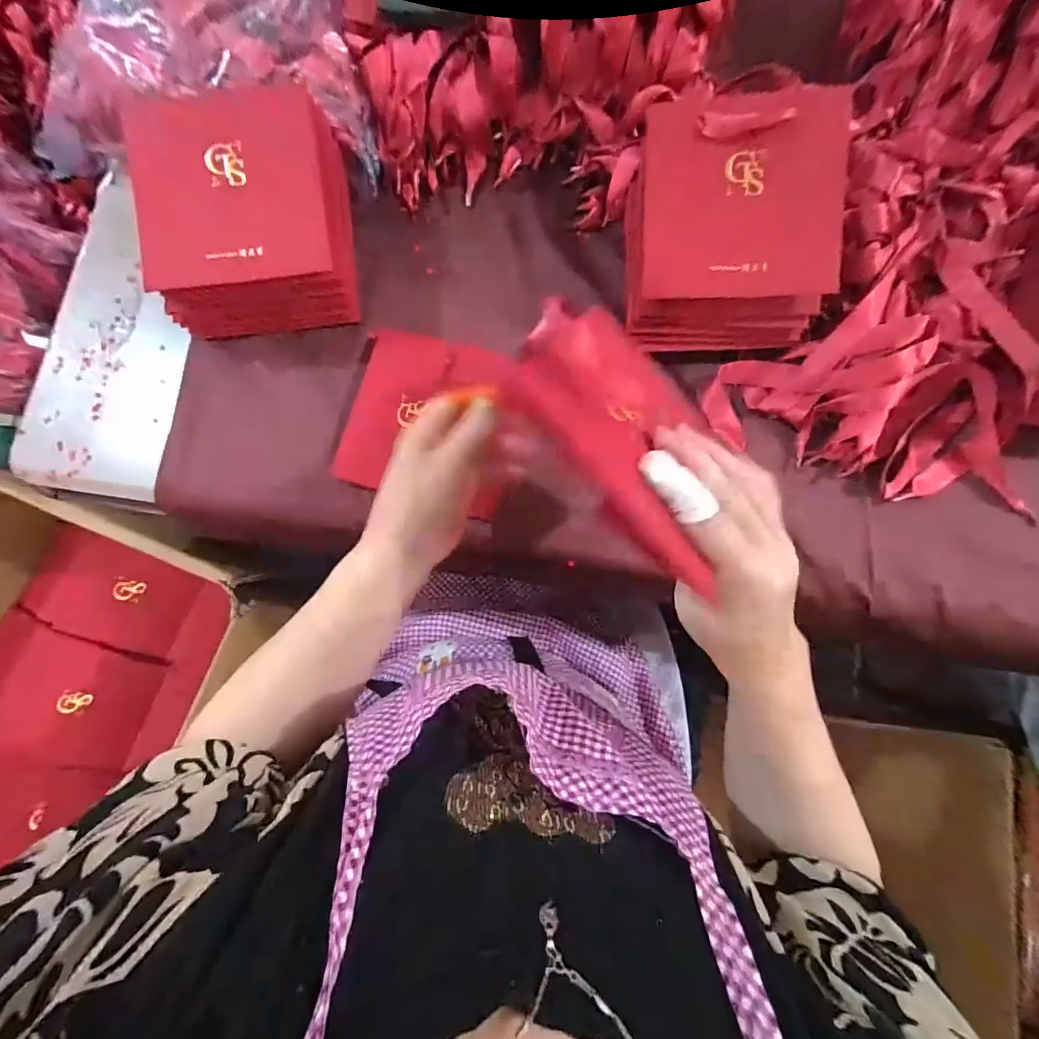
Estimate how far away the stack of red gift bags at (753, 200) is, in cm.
36.5
